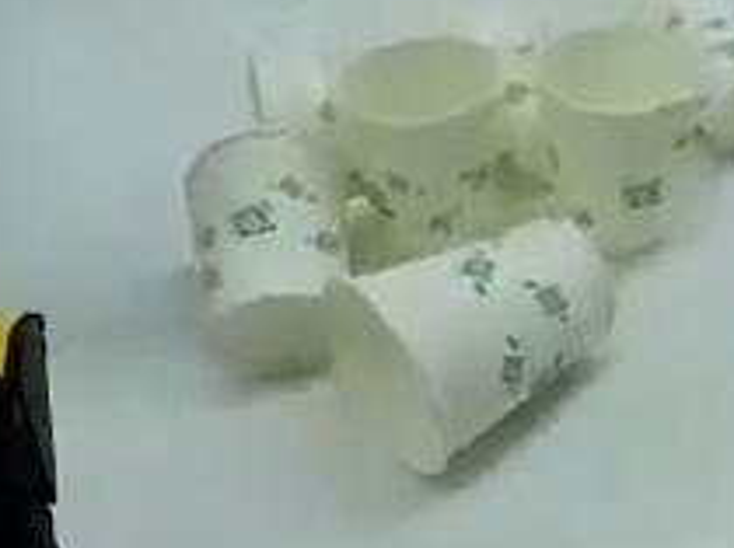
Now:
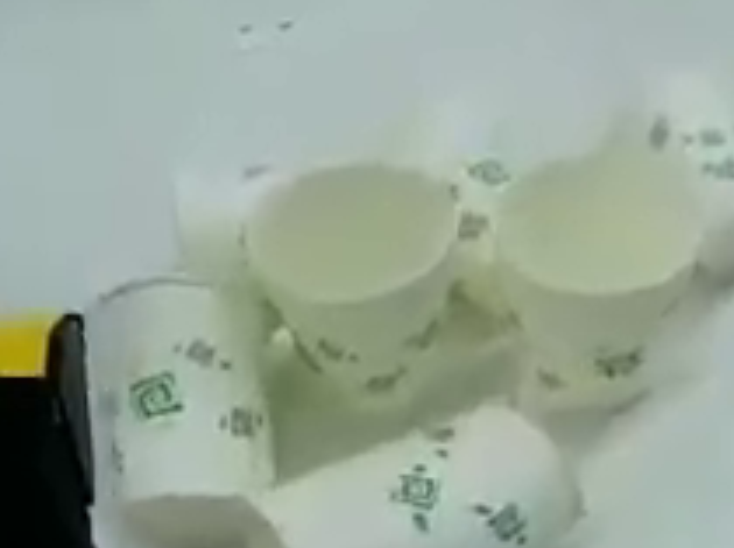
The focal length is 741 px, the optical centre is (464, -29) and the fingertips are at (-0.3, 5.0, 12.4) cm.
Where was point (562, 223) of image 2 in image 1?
[592, 76]
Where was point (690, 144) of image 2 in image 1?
[699, 29]
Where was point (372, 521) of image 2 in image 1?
[440, 290]
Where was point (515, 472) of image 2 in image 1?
[557, 258]
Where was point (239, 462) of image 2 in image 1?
[324, 271]
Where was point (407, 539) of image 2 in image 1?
[470, 301]
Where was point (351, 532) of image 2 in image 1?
[422, 299]
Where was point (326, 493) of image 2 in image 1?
[401, 278]
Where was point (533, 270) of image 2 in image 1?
[568, 99]
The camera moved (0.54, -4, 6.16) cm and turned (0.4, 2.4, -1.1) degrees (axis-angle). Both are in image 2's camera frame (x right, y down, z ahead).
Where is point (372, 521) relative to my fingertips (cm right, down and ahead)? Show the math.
Match in image 1: (440, 290)
Lens distortion: too large to triangulate
Estimated depth ≈ 14.5 cm
Right of the camera ≈ -2.3 cm
Down from the camera ≈ 13.6 cm
Offset = (right, down, depth) − fingertips = (-2.3, 13.6, 14.5) − (-0.3, 5.0, 12.4) = (-2.0, 8.6, 2.1) cm
Between the fingers? no
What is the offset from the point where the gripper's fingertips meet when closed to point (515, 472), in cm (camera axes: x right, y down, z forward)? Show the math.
Match in image 1: (557, 258)
Lens distortion: too large to triangulate
Estimated depth ≈ 16.8 cm
Right of the camera ≈ 1.4 cm
Down from the camera ≈ 13.7 cm
Offset = (right, down, depth) − fingertips = (1.4, 13.7, 16.8) − (-0.3, 5.0, 12.4) = (1.7, 8.7, 4.4) cm
Between the fingers? no
